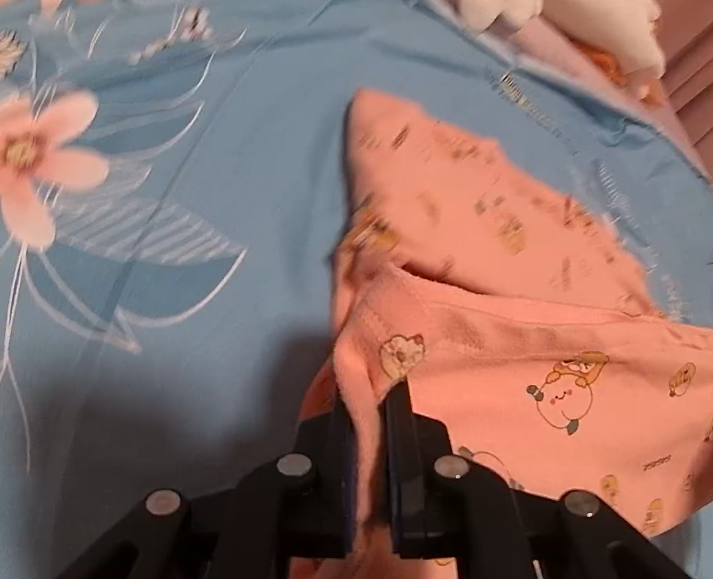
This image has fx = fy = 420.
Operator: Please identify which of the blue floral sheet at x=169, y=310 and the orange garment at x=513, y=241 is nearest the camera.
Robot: The blue floral sheet is the nearer one.
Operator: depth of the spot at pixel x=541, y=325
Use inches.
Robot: About 6.0 inches.
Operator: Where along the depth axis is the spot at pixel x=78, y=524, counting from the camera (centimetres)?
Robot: Close to 10.8 centimetres.
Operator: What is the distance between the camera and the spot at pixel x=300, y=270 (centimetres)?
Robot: I'd say 20.4 centimetres.
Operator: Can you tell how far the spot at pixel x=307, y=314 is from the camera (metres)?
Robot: 0.194 metres or so.
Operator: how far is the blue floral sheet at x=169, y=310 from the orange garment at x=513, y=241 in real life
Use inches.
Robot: I get 9.0 inches.
